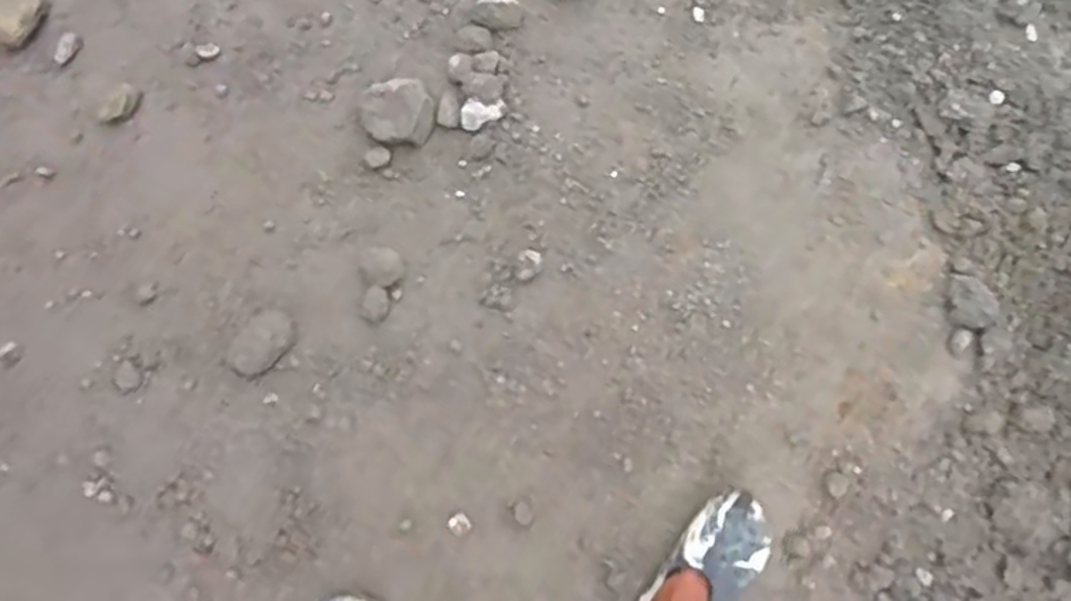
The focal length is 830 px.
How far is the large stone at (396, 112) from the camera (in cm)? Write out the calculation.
Edge pixels: (356, 112), (435, 112)
True span ≈ 13.0 cm
Span in pixels = 435 - 356 = 79 px
Distance = focal length · true span / span in pixels = 830 · 13.0 / 79 = 136.6 cm
